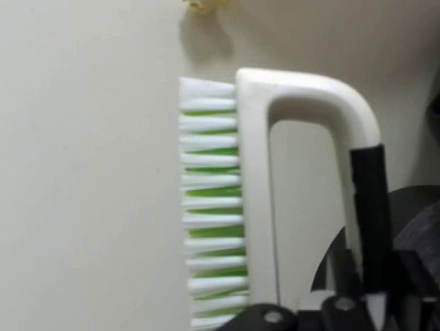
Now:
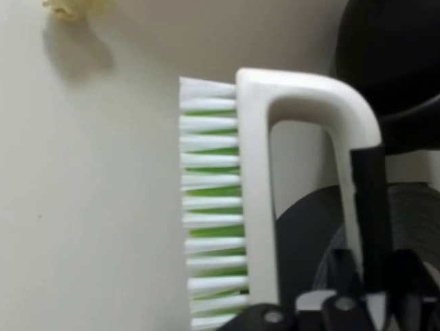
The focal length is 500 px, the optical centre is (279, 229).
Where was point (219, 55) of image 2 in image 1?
[332, 52]
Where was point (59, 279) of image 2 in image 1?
[164, 224]
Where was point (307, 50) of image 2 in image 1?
[420, 49]
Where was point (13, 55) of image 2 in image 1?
[154, 39]
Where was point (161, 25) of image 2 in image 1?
[277, 22]
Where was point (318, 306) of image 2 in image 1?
on the gripper
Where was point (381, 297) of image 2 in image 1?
on the gripper
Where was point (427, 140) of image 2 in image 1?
out of view
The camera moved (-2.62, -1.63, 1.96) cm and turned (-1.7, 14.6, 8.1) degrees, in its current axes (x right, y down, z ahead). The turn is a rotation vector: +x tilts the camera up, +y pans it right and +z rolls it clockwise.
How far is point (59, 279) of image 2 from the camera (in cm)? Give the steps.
In image 1: (164, 224)
Lens distortion: small
Without the rotation = (164, 224) rotated by (1.7, -14.6, -8.1) degrees = (18, 235)
Shift in y = 235 - 279 = -44 px
Pixels from centre = 235 - 229 = 6 px
Depth = (focal length · move down - pixels from centre · move ahead) / shift = (500 · (-1.63) - 6 · 1.96) / (-44) = (-815 - 11.76) / (-44) = -826.76 / (-44) = 18.8 cm
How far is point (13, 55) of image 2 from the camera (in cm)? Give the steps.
In image 1: (154, 39)
Lens distortion: small
Without the rotation = (154, 39) rotated by (1.7, -14.6, -8.1) degrees = (-28, 31)
Shift in x = -28 - 13 = -41 px
Pixels from centre = -28 - 279 = -307 px
Depth = (focal length · move right - pixels from centre · move ahead) / shift = (500 · (-2.62) - (-307) · 1.96) / (-41) = (-1310 - (-601.72)) / (-41) = -708.28 / (-41) = 17.3 cm
